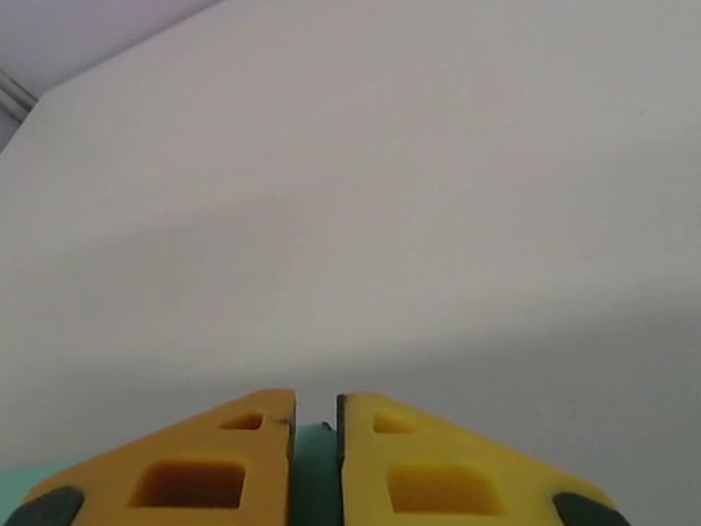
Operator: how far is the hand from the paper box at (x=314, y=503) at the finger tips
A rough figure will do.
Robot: The paper box at (x=314, y=503) is 2 cm away.
